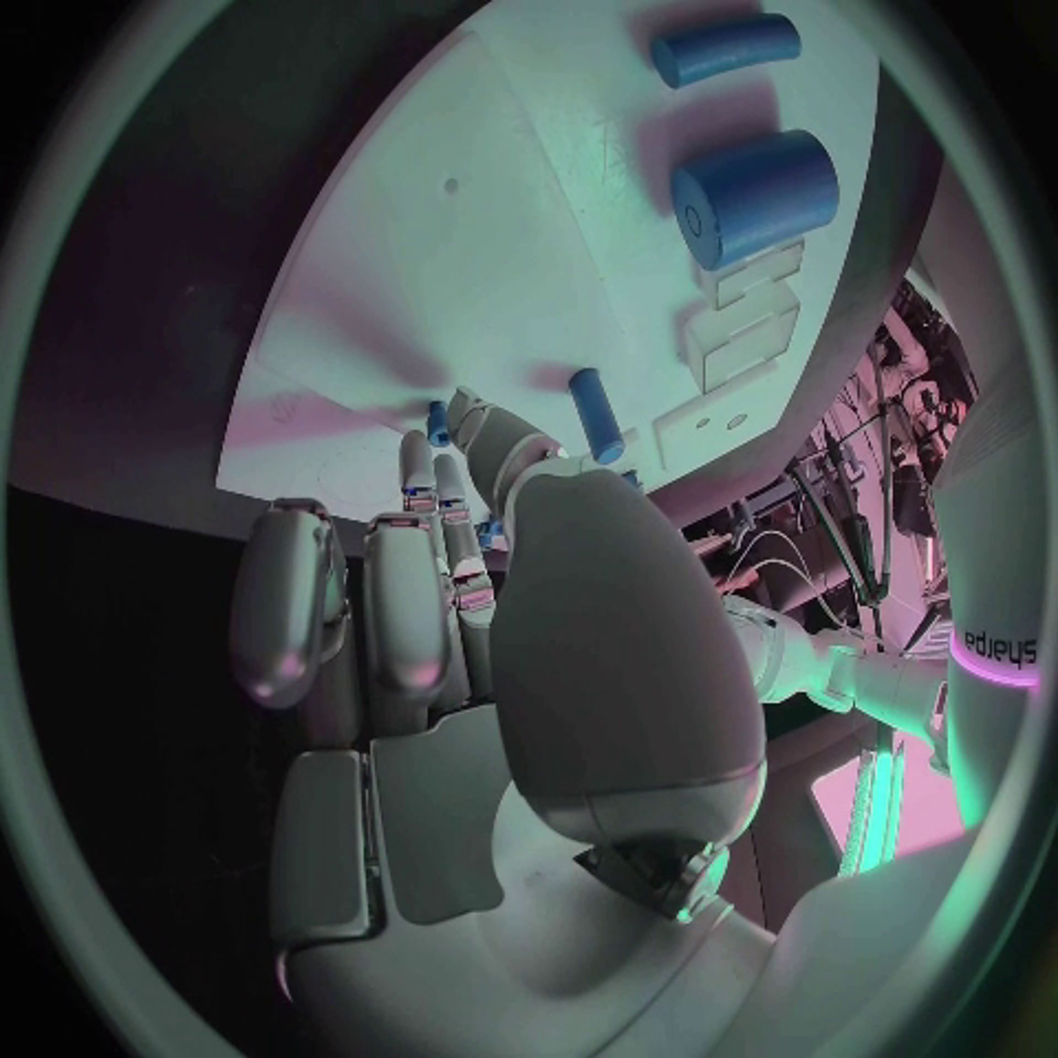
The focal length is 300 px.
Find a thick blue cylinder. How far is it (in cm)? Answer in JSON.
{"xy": [596, 417], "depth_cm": 13.2}
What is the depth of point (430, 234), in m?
0.077
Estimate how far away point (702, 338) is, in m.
0.132
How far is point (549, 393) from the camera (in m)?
0.161
